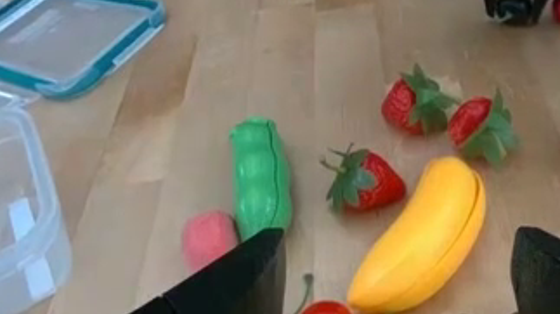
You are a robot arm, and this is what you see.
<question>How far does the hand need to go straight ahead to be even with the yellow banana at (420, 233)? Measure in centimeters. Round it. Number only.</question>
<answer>13</answer>
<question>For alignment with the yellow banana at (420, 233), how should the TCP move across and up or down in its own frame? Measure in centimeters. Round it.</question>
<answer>2 to the right and 6 down</answer>
